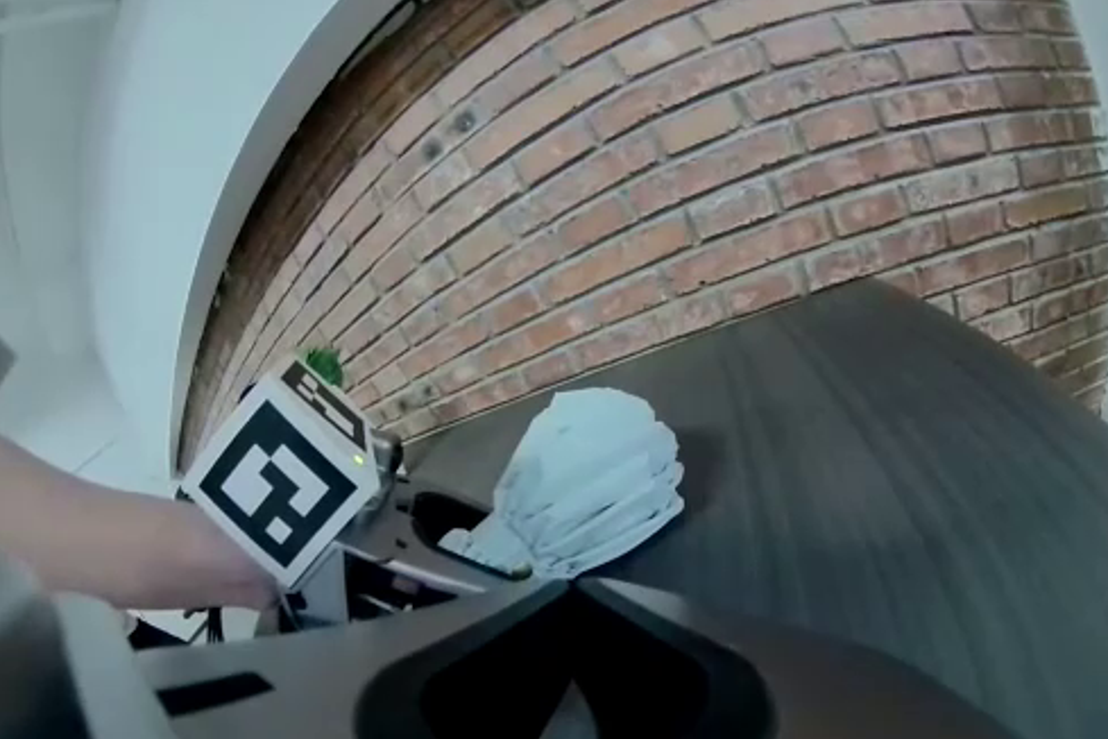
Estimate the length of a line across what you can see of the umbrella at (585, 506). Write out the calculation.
Physical size ≈ 10.4 cm
Endpoints: (513, 452), (638, 546)
Apparent size = √((638 − 513)² + (546 − 452)²) = 156 px
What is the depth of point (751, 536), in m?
0.189
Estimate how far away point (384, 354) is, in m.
0.688
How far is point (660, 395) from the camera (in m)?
0.395
